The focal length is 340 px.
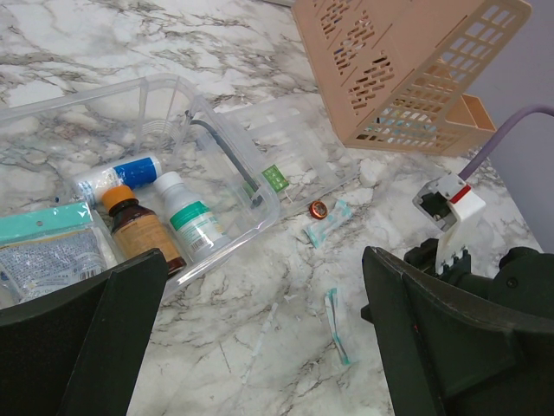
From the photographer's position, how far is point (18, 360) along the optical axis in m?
0.07

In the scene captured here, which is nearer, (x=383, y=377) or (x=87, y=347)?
(x=87, y=347)

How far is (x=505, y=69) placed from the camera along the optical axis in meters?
0.76

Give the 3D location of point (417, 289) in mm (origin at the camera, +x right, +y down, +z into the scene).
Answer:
(38, 22, 94)

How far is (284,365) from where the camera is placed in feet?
1.18

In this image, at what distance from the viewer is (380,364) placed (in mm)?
411

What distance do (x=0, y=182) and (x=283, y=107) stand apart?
1.207 feet

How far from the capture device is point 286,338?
372 millimetres

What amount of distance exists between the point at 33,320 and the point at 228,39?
55.8cm

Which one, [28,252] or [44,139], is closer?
[28,252]

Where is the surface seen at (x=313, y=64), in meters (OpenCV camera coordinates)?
(0.060, -0.264, 0.603)

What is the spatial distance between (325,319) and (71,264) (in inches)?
10.71

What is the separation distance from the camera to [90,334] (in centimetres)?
8.9

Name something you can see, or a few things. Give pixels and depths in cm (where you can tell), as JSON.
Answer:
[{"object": "green label", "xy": [192, 217], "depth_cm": 33.3}, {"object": "brown bottle", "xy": [139, 229], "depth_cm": 30.5}, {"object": "small round disc", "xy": [319, 209], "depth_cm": 46.5}, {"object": "small green box", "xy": [275, 178]}, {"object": "clear plastic bin", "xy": [235, 156]}]

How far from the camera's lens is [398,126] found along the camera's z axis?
53.8cm

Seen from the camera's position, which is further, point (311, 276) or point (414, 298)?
point (311, 276)

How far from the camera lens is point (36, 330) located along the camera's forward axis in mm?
70

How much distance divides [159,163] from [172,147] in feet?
0.20
